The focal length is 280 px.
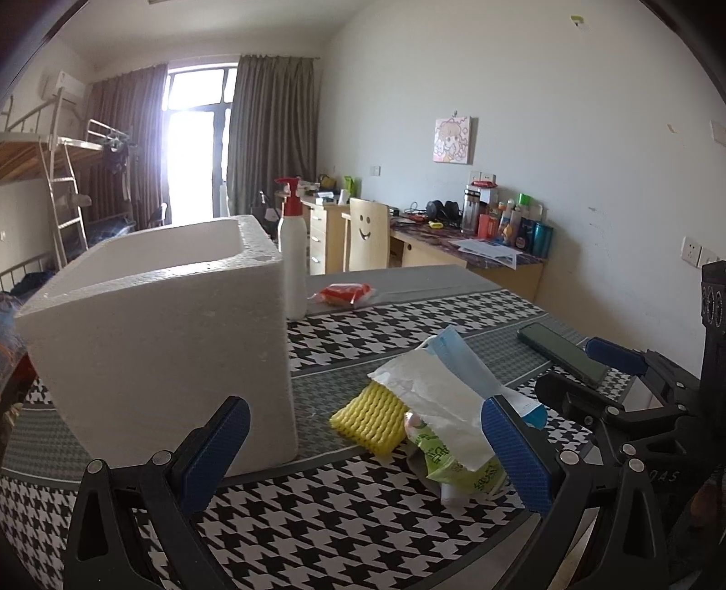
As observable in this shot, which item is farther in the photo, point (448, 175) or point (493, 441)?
point (448, 175)

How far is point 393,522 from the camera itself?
5.77 inches

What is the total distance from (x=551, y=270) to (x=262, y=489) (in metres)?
1.294

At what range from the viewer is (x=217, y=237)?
0.792 ft

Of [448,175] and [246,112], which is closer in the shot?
[448,175]

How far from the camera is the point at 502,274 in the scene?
0.852m

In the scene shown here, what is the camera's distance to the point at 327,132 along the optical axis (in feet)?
9.933

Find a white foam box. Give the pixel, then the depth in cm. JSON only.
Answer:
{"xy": [153, 336], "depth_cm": 10.7}

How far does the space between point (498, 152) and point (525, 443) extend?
4.904 ft

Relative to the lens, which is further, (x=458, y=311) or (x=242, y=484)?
(x=458, y=311)

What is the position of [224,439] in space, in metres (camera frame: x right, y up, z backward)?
(-0.048, -0.048, -0.078)

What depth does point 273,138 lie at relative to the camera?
3103 millimetres

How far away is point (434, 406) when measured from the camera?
17.4cm

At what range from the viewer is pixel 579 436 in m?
0.206

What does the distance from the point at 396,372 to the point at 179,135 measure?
3986mm

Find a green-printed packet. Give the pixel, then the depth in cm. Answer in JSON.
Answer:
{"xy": [449, 463], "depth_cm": 14.9}

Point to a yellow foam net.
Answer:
(370, 416)

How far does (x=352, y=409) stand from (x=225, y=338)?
14.8cm

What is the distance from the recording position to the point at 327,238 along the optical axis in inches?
73.36

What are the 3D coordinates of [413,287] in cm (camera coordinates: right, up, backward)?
(10.0, 1.6, -55.1)
